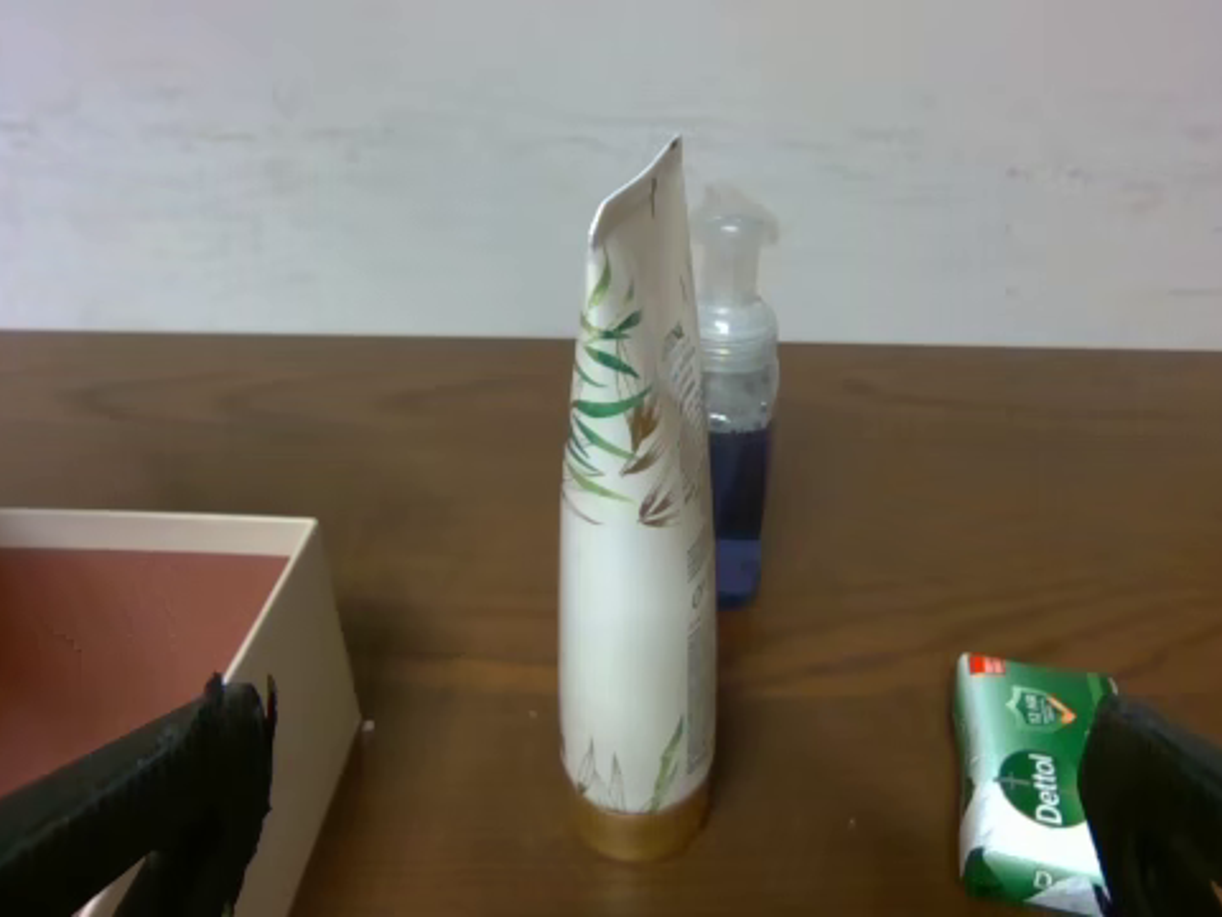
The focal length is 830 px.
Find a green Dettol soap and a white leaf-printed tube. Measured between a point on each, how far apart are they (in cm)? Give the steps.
Green Dettol soap: at (1022, 711), depth ~ 28.7 cm
White leaf-printed tube: at (637, 523), depth ~ 20.1 cm
Offset across the image ~ 15.0 cm
Depth offset = 28.7 - 20.1 = 8.6 cm
Total distance = sqrt(offset across the image**2 + depth offset**2) = sqrt(15.0**2 + 8.6**2) = 17.3 cm
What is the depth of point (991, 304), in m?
0.61
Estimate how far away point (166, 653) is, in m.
0.29
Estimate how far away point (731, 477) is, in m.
0.33
